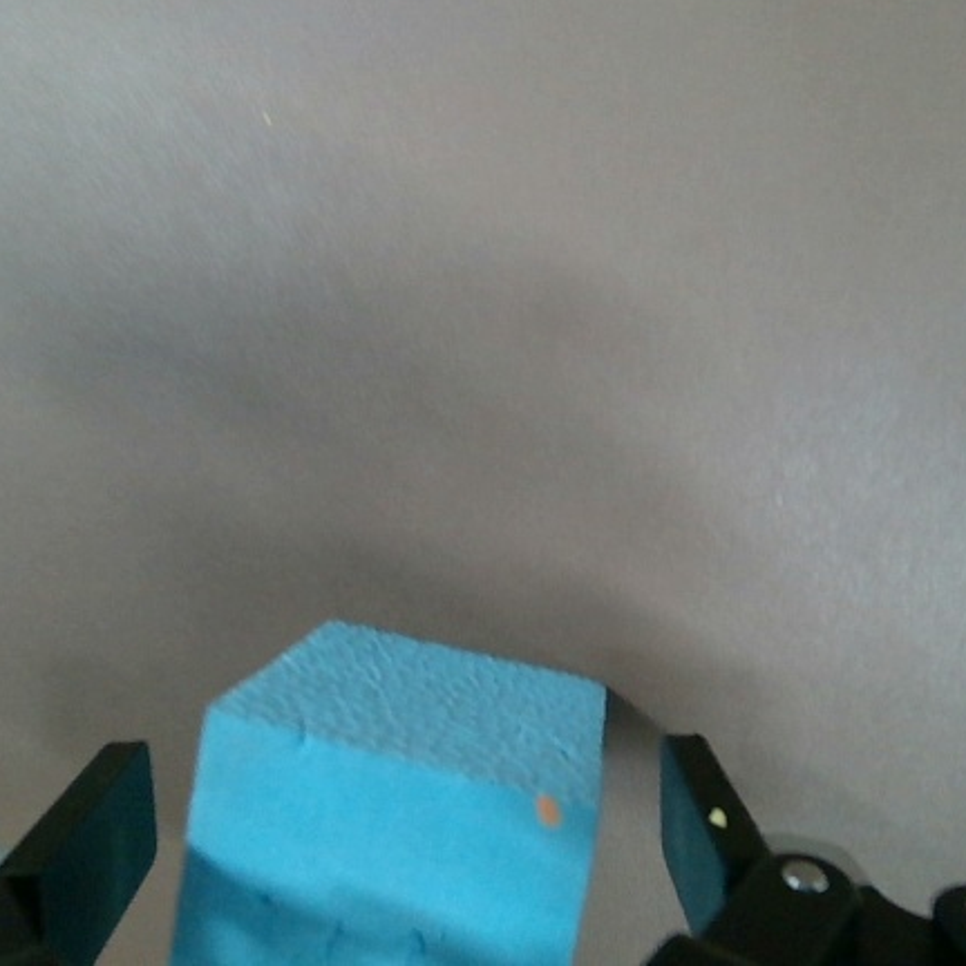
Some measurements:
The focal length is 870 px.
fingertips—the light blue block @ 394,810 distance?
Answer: About 4.6 cm.
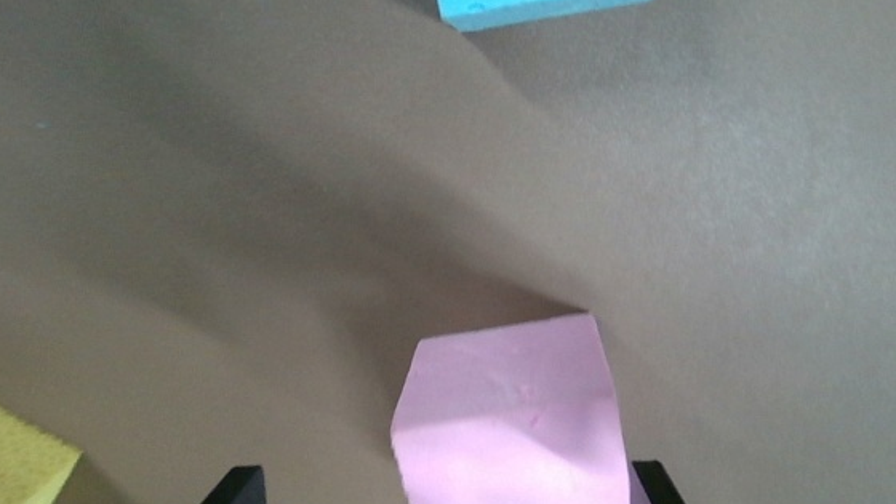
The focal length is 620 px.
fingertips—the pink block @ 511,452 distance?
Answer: About 1.8 cm.
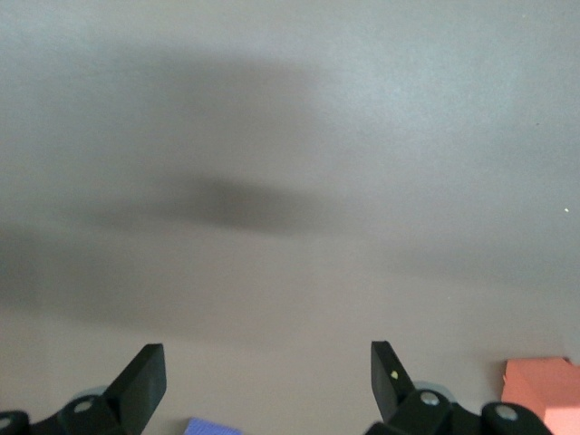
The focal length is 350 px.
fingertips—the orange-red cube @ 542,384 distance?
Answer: About 29.6 cm.
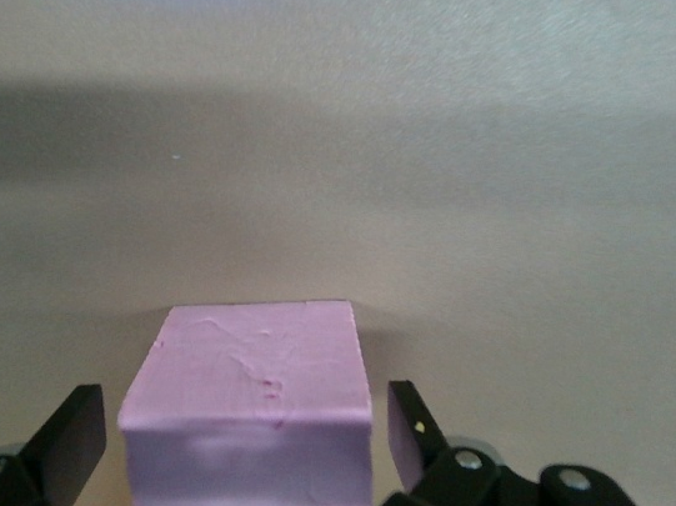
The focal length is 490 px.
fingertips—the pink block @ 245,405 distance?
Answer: About 5.1 cm.
